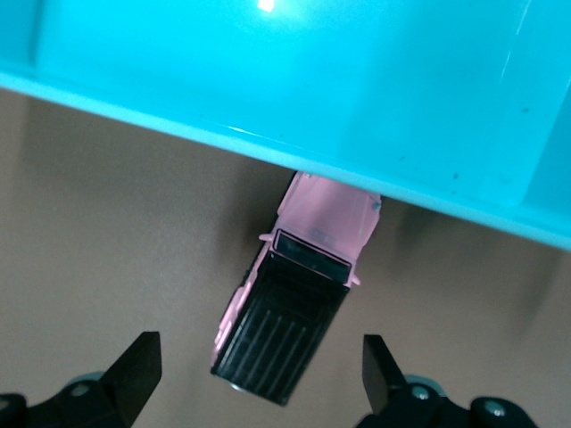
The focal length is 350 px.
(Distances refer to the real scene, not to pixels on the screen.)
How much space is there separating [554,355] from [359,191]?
0.573 feet

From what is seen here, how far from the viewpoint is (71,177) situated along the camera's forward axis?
0.21 metres

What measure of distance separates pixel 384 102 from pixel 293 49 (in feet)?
0.20

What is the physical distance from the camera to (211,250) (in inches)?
8.41

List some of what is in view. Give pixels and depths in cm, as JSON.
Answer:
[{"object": "pink jeep toy", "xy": [294, 293], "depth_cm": 16.8}]

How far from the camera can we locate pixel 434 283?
8.45 inches

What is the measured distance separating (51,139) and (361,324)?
0.727 ft

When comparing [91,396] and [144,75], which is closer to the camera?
[91,396]

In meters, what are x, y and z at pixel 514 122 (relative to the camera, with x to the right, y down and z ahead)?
(0.132, -0.054, 0.199)

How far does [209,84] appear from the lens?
0.652 feet

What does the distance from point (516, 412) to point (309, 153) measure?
0.15m

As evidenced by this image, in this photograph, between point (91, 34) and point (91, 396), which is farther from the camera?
point (91, 34)

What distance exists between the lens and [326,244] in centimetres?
17.7

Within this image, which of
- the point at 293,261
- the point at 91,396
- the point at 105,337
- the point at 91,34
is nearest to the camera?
the point at 91,396

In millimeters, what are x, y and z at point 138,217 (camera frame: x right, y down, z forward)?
(-91, 1, 211)

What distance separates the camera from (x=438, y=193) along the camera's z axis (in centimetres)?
20.2

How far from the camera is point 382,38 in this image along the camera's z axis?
0.19m

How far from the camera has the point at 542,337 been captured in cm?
21.9
